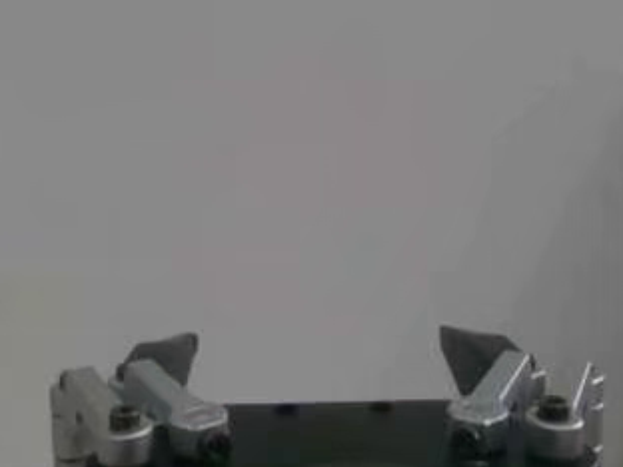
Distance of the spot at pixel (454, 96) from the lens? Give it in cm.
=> 59.4 centimeters
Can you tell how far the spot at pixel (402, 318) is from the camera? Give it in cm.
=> 58.3 centimeters
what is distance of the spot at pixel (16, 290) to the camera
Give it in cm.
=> 52.9 centimeters
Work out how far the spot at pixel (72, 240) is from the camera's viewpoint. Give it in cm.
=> 53.7 centimeters
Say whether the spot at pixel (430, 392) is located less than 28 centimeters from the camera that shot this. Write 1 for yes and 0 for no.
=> 0
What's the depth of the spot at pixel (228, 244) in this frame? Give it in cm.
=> 55.8 centimeters
